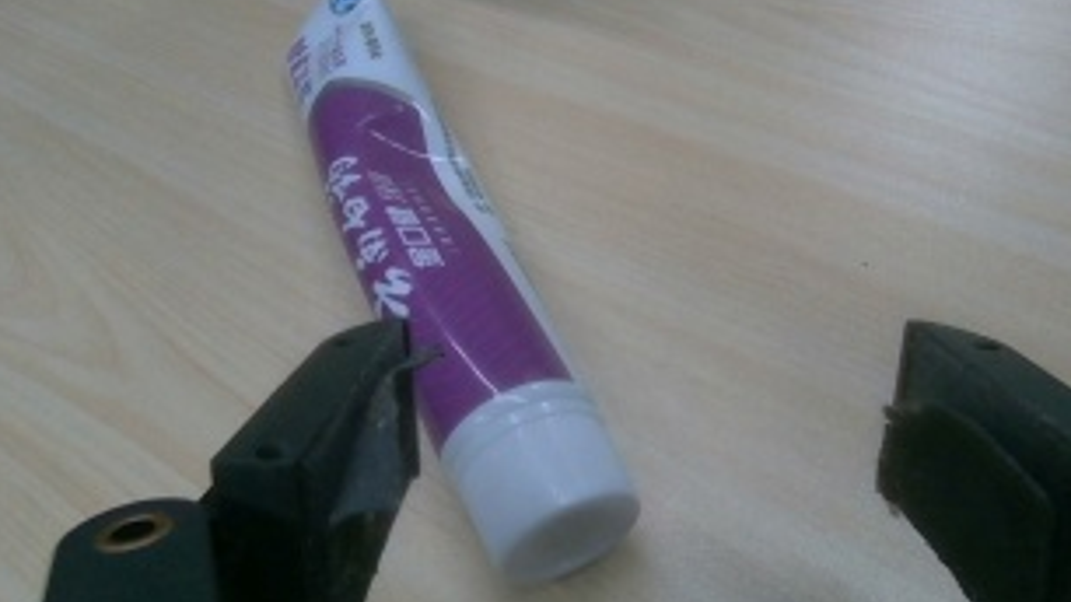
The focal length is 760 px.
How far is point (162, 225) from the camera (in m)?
0.212
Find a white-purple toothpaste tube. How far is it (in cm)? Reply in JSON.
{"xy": [509, 414], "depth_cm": 12.6}
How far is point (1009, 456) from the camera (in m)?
0.074
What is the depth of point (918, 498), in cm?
9.0
